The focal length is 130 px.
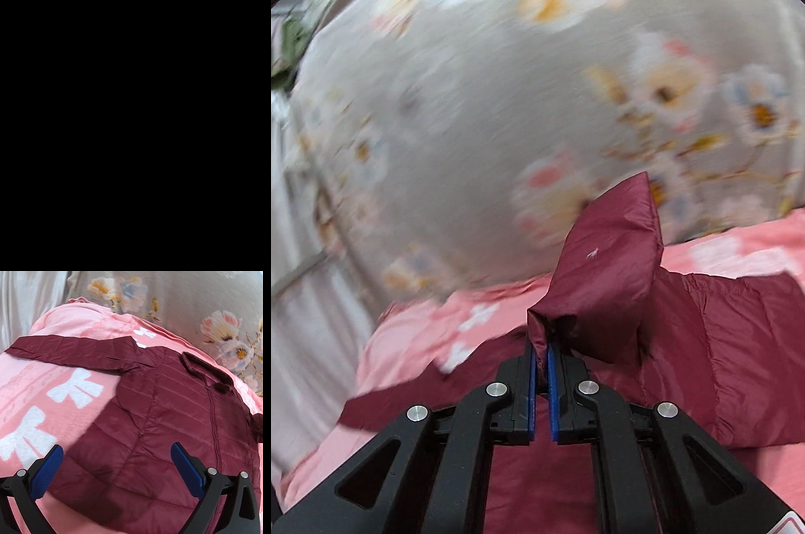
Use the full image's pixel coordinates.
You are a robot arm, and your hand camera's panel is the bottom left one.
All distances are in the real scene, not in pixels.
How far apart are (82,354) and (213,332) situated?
55.0cm

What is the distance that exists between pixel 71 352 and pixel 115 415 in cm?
23.5

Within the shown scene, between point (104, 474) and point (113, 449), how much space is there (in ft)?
0.132

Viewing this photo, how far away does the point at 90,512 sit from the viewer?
107 mm

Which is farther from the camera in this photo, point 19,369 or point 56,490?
point 19,369

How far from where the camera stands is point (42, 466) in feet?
0.219

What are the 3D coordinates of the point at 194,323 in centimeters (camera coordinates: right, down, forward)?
(28.9, -34.3, 46.2)

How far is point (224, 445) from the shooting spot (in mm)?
235

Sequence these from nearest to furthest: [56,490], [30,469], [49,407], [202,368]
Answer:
[30,469]
[56,490]
[49,407]
[202,368]

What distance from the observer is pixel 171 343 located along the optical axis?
21.41 inches

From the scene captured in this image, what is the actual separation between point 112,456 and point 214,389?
0.401 m

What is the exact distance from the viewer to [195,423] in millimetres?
257

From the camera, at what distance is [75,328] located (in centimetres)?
39.4

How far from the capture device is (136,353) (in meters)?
0.363

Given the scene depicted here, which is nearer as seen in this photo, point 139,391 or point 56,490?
point 56,490

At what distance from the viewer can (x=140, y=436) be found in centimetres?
20.5

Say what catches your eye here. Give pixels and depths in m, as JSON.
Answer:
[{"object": "maroon jacket", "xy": [160, 416], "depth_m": 0.245}, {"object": "pink blanket", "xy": [8, 398], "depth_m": 0.183}]

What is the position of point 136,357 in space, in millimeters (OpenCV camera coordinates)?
(17, -127, 356)
